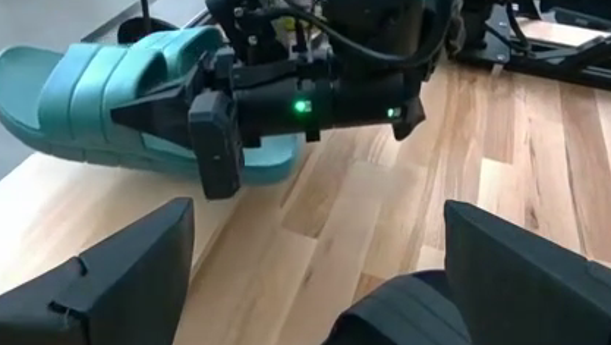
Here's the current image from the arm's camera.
What's the range from the camera to the point at (97,18)? Report lengths in cm. Tell me briefly.
Answer:
252.0 centimeters.
Can you tell me which is farther away, the point at (578,159) or the point at (110,103)? Answer in a sentence.
Answer:
The point at (578,159) is further.
From the camera, how far is the point at (47,193)? Report lengths in cm. Tell me briefly.
Answer:
Approximately 41.9 centimeters.
Depth reading at the point at (302,201)? Report lengths in cm. Tell me briefly.
Answer:
47.3 centimeters or so.
